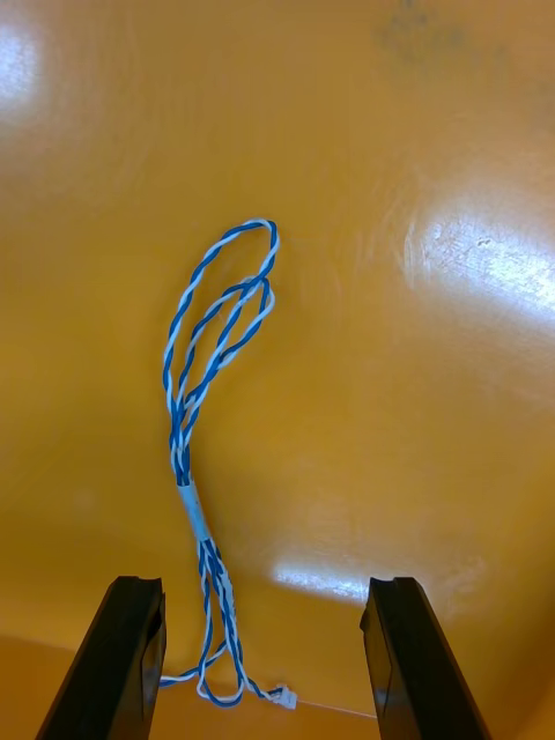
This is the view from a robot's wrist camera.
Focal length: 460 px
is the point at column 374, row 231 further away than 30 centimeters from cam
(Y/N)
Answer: N
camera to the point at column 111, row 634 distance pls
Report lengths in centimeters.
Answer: 8.6
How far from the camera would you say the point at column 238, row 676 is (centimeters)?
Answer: 15.0
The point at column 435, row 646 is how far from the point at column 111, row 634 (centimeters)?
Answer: 6.1
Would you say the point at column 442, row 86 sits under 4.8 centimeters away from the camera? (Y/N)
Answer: N
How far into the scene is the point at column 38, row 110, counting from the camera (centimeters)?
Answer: 10.6
